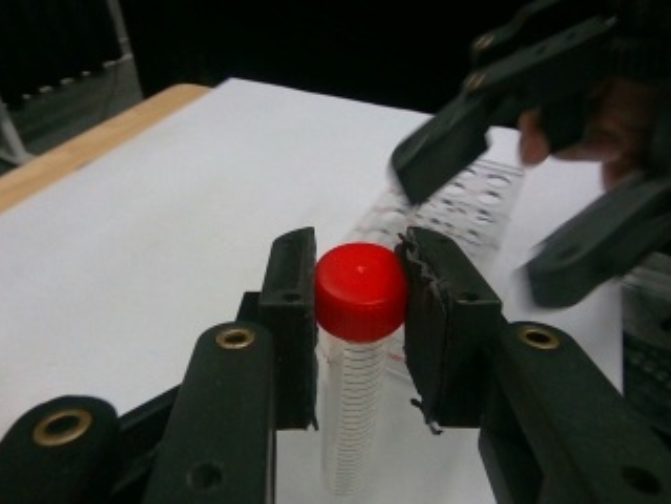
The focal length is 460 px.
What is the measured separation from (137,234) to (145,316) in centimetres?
9.7

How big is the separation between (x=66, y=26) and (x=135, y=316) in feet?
7.816

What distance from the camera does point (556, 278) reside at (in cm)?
11.9

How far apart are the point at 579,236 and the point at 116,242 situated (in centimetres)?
35.2

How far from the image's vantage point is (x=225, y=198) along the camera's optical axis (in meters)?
0.421

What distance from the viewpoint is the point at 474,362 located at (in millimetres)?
75

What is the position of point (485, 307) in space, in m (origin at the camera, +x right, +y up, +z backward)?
(0.023, -0.009, -0.071)

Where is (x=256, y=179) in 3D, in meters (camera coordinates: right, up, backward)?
(-0.078, 0.071, -0.447)

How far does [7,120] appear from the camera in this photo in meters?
1.533

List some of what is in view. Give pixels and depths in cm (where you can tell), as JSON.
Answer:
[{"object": "sheet", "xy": [133, 211], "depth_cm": 40.6}, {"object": "clear plastic rack", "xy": [470, 206]}, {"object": "tube", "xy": [355, 347], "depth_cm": 9.2}]

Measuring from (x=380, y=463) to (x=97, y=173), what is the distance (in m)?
0.391

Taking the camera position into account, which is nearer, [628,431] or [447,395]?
[628,431]

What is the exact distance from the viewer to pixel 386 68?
3.246 feet

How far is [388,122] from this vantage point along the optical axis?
21.40 inches

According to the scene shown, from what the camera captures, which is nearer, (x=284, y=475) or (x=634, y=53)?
(x=634, y=53)

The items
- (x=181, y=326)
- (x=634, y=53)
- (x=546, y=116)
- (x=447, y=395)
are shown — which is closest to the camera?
(x=447, y=395)

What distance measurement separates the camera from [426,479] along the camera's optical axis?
235 millimetres

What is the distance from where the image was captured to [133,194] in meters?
0.425
